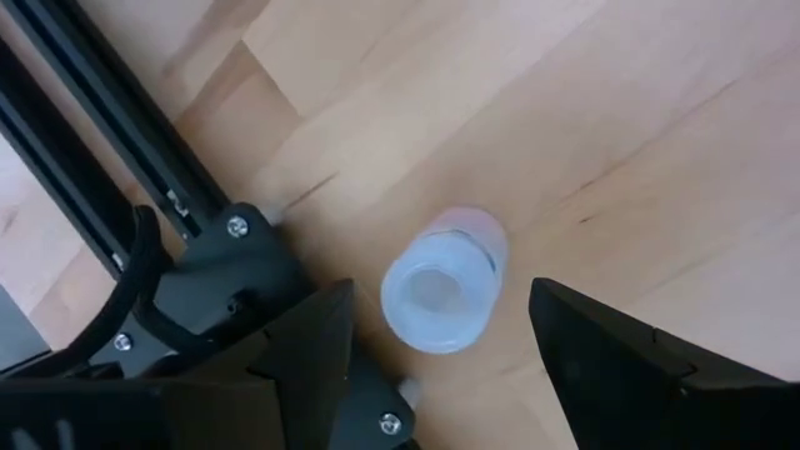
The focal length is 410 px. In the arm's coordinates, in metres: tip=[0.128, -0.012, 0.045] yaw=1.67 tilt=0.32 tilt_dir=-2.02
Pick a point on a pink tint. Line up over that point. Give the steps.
Pink tint: pixel (445, 290)
Going straight down, the gripper lands at: (443, 294)
Gap right in the image: about 0.000 m
Gap up in the image: about 0.001 m
Image right, in the arm's axes = (cos(yaw), sin(yaw)) = (cos(1.67), sin(1.67)) = (-0.099, 0.995)
Image up, in the arm's axes = (-sin(yaw), cos(yaw)) = (-0.995, -0.099)
Move = gap right * image right + gap up * image up = 0.000 * (-0.099, 0.995) + 0.001 * (-0.995, -0.099) = (-0.001, 0.000) m
New position = tip + move = (0.128, -0.012) + (-0.001, 0.000) = (0.127, -0.012) m
Distance to move = sqrt((-0.001)^2 + 0.000^2) = 0.001 m
Lined up before the move (within 0.02 m)? 0.001 < 0.02, so yes
